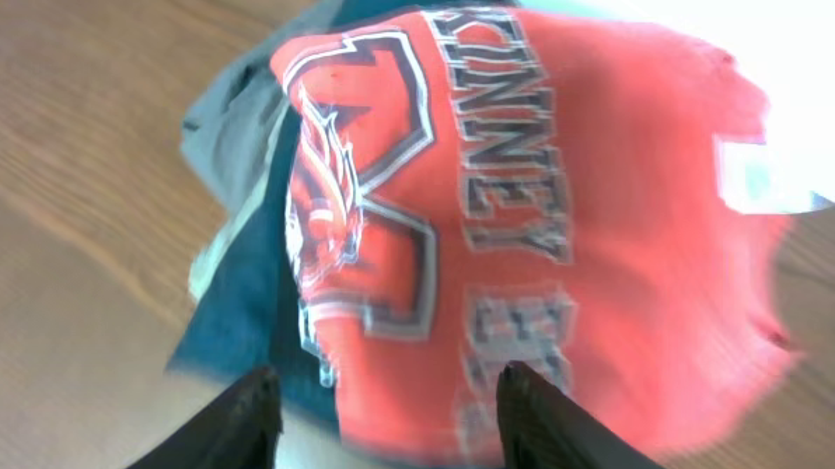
> Is the red cloth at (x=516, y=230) less than 200 millimetres from the gripper's fingertips? (yes/no)
Yes
